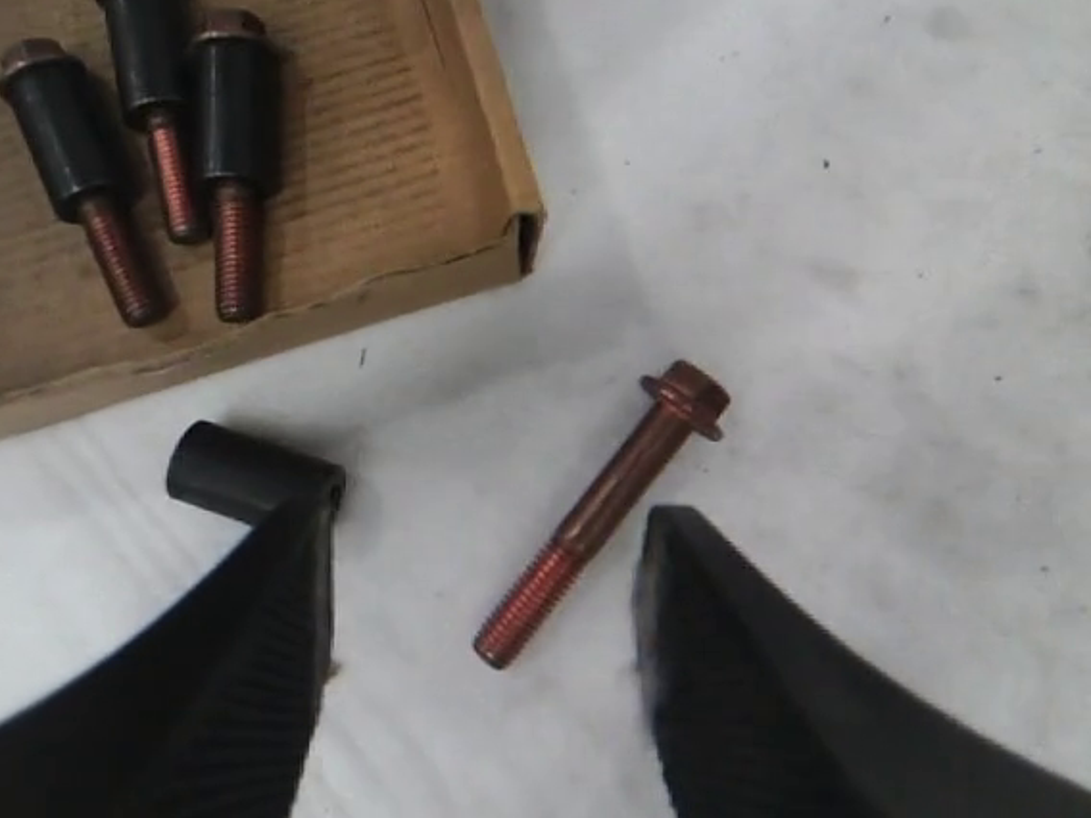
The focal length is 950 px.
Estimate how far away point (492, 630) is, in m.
0.196
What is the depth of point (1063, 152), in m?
0.224
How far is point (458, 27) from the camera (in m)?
0.201
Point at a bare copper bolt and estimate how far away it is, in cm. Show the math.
Position in the image: (692, 404)
Opposite edges: (541, 627), (704, 373)
Span in pixels = √((704 - 541)² + (627 - 373)²) = 302 px
Actual span ≈ 6.4 cm
Depth = focal length · actual span / span in pixels = 950 · 6.4 / 302 = 20.1 cm
